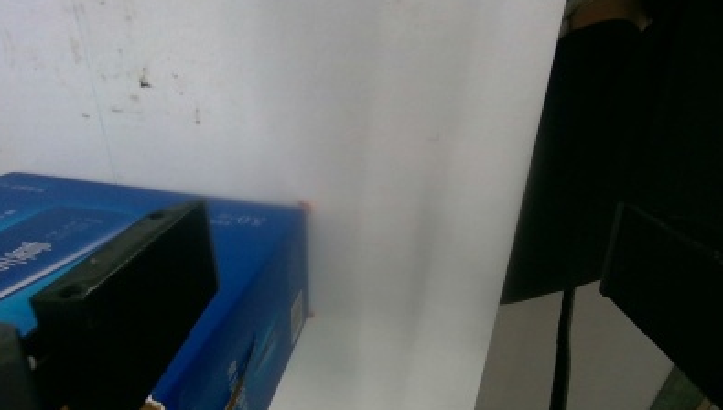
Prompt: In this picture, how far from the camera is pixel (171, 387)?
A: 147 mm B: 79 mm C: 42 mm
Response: A: 147 mm

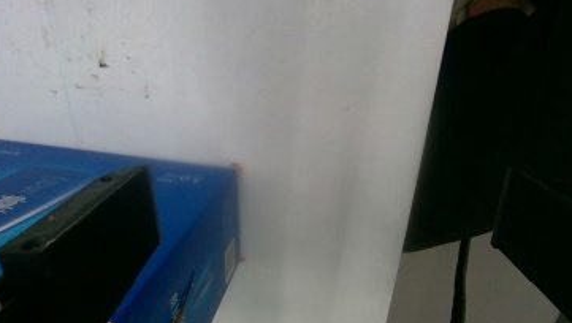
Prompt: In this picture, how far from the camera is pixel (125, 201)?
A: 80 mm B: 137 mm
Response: A: 80 mm

